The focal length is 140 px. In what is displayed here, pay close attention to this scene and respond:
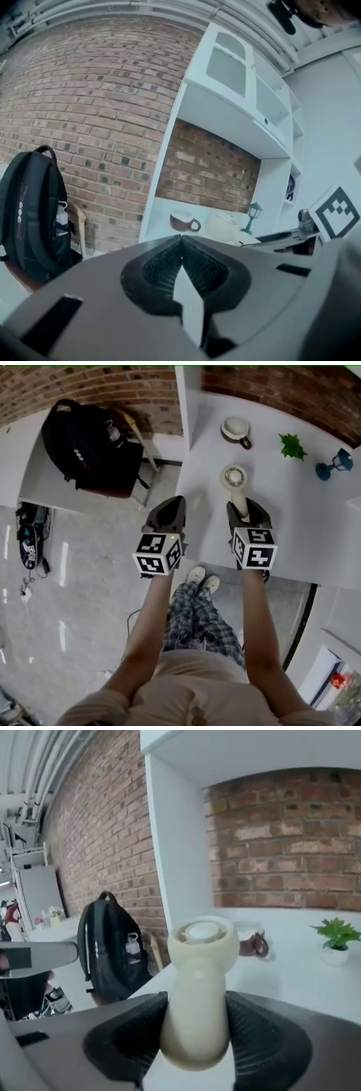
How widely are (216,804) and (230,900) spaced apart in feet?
1.238

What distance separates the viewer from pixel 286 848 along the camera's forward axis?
386 millimetres

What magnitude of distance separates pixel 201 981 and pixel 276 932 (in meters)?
0.387

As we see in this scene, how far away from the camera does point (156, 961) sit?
74.0 cm

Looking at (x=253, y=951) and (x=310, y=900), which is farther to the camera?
(x=310, y=900)

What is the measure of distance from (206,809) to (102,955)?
2.445 ft

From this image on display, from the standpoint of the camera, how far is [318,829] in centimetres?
30.8

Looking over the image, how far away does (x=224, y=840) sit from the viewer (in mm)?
503

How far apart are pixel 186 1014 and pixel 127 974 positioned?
2.124 feet

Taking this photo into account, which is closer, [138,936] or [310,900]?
[310,900]

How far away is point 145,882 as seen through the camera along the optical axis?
801 millimetres

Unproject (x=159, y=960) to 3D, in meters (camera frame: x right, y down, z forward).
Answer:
(-0.118, 0.265, 0.737)

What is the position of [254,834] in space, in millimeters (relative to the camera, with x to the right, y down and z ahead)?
(249, -269, 434)

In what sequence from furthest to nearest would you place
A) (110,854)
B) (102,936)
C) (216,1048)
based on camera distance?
(110,854) → (102,936) → (216,1048)

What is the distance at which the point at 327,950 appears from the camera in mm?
206

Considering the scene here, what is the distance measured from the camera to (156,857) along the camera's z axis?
305 millimetres

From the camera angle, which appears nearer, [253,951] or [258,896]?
[253,951]

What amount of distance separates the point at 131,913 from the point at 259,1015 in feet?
3.239

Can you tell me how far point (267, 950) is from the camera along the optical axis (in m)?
0.259

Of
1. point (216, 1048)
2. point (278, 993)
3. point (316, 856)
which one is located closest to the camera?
point (216, 1048)

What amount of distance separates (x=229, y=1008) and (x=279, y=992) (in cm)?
19.5

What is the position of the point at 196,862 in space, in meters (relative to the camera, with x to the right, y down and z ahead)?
(0.045, -0.141, 0.417)

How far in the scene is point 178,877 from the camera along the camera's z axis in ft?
1.161
